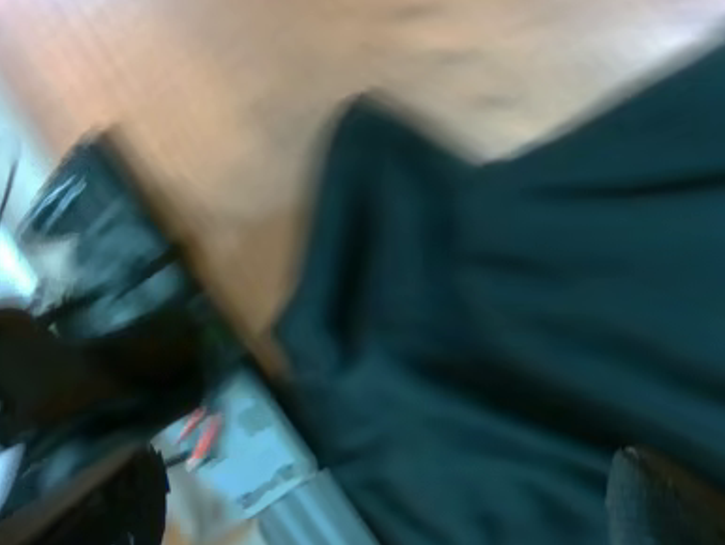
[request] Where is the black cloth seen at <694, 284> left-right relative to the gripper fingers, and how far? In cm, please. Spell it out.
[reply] fourteen centimetres to the right
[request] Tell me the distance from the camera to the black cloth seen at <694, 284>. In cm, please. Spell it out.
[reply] twenty-seven centimetres
